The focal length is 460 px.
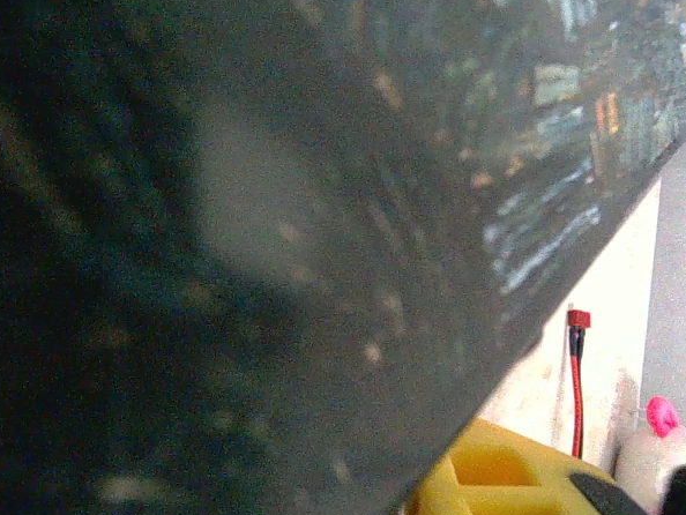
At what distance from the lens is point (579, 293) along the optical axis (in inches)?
12.59

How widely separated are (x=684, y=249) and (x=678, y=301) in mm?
67

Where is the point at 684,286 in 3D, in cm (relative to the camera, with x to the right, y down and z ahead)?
(41.4, 3.6, 55.2)

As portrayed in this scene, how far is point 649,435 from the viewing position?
1.257 ft

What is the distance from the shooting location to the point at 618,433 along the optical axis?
0.416 m

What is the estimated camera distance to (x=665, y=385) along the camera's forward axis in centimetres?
53.2

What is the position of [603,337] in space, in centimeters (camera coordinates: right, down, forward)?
(21.1, 6.5, 36.9)

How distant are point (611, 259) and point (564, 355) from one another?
130 mm

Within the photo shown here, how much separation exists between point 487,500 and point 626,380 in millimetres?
463

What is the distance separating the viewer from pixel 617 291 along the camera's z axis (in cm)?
40.0

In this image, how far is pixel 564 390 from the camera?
0.299m

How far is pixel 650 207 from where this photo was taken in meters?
0.498

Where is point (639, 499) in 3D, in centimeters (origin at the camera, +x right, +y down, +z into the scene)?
(23.7, 19.3, 36.4)

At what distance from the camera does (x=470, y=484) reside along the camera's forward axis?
0.204 feet

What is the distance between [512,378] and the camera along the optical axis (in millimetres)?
240
